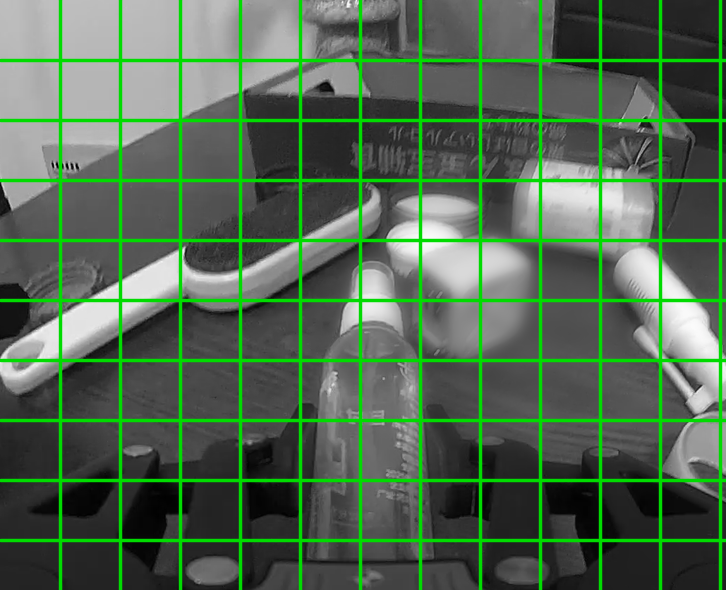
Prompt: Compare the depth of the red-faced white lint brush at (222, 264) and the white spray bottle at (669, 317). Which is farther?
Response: the red-faced white lint brush

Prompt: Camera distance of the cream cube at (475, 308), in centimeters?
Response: 21 centimeters

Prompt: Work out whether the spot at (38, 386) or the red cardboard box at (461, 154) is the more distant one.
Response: the red cardboard box at (461, 154)

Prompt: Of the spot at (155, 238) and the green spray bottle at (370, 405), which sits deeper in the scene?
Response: the spot at (155, 238)

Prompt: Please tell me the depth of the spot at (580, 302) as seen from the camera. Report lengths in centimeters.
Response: 26 centimeters

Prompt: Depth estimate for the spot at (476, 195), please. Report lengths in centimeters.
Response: 35 centimeters

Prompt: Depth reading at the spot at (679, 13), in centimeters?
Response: 45 centimeters

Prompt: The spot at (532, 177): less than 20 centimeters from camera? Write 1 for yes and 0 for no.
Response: 0

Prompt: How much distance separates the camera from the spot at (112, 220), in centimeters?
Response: 36 centimeters

